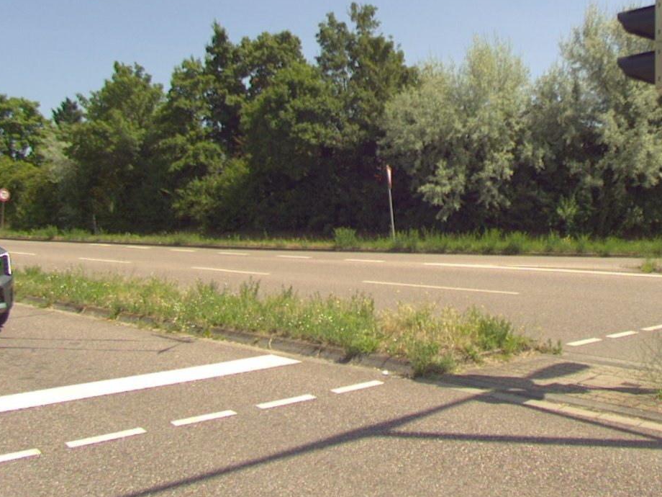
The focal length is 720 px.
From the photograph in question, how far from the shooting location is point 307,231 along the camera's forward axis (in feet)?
104

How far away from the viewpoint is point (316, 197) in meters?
31.3

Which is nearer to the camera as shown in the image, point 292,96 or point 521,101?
point 521,101

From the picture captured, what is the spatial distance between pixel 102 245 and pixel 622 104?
2172 centimetres

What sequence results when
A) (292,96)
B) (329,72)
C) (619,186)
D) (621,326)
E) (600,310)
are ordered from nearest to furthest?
(621,326) < (600,310) < (619,186) < (292,96) < (329,72)

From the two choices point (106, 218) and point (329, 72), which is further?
point (106, 218)

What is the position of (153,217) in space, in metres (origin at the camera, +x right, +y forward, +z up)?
(-8.75, 36.47, 1.51)

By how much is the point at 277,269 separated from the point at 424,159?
36.5ft

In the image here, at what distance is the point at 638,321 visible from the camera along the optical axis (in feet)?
28.8

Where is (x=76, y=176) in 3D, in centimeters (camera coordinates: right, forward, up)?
(-1390, 4051, 391)

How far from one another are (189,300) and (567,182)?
64.6 ft

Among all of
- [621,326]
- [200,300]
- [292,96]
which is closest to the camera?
[621,326]

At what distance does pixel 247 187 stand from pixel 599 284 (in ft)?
74.2

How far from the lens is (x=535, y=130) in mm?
26671

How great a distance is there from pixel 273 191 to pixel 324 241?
4.05 m

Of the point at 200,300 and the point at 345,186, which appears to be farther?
the point at 345,186

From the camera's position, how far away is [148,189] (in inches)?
1427

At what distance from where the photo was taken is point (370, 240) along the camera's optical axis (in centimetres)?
2928

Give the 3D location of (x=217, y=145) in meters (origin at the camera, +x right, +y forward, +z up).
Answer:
(-5.59, 36.01, 5.01)

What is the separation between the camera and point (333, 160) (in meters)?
31.2

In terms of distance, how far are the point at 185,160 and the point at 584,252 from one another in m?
20.2

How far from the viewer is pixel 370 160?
2939cm

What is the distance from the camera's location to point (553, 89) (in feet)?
88.5
